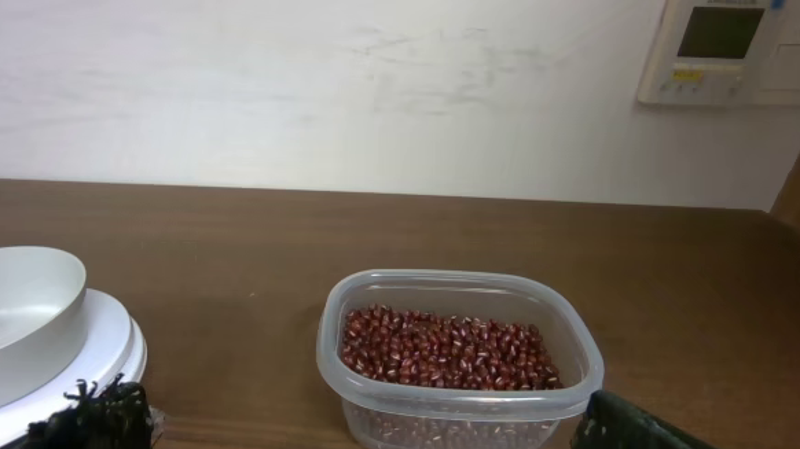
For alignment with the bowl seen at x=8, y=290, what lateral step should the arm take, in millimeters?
250 millimeters to the left or so.
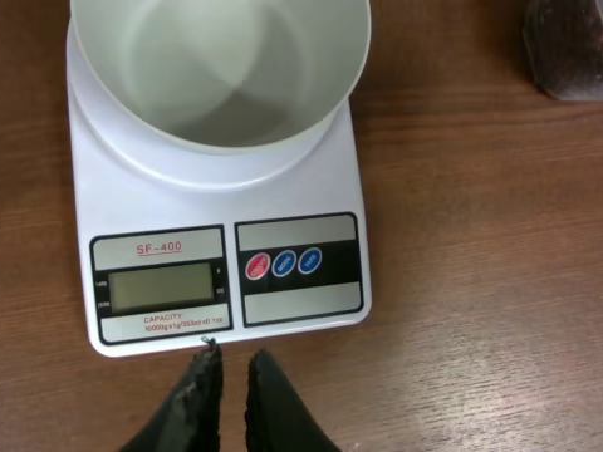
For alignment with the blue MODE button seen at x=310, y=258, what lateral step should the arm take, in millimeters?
37 millimeters to the right or so.
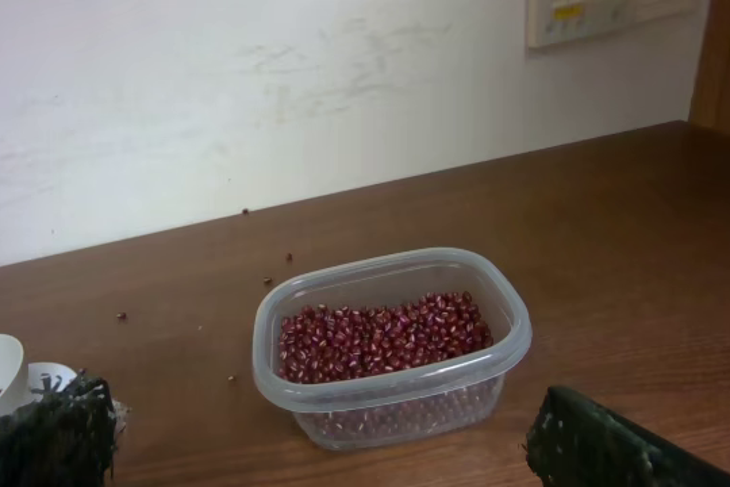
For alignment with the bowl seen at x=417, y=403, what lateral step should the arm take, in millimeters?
47 millimeters to the right or so.
